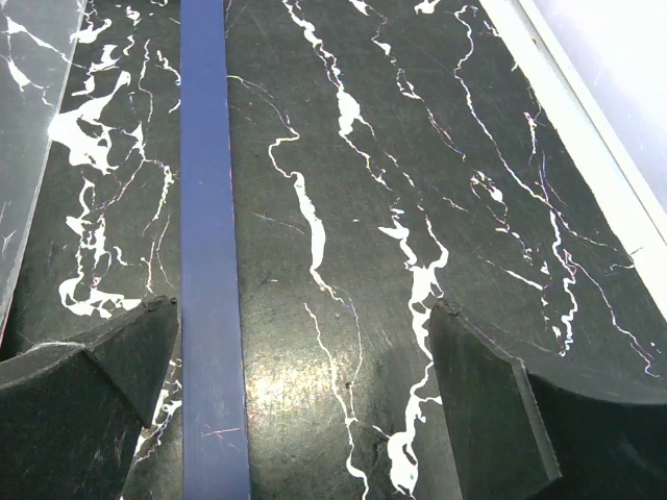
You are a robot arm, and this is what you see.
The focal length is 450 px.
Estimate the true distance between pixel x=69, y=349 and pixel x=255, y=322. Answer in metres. 0.088 metres
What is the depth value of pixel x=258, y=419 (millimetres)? 164 millimetres
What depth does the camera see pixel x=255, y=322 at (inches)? 7.0 inches
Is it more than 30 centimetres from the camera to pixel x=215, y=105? No
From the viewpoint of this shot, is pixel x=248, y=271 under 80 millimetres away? No
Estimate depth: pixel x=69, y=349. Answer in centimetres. 9.4 centimetres
